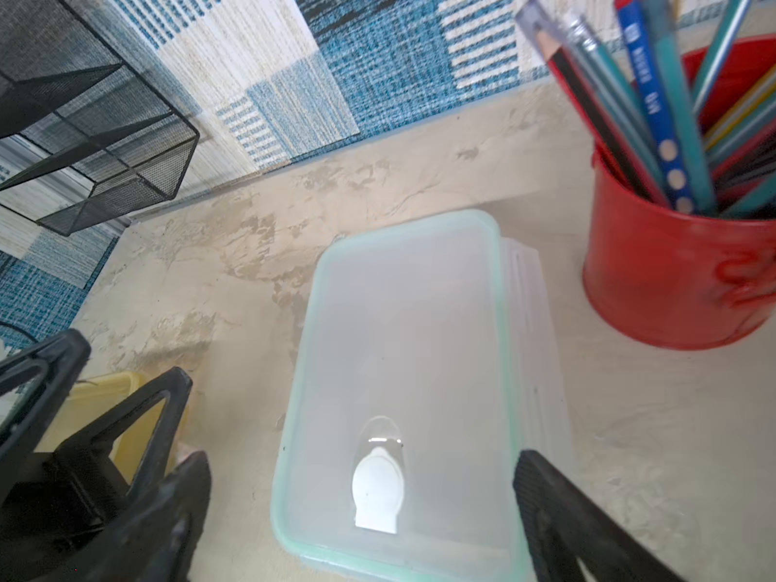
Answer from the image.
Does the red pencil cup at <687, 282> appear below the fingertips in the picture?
no
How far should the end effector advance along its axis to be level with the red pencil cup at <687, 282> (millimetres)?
69 millimetres
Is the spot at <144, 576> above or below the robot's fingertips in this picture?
below
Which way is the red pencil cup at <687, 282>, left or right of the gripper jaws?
right
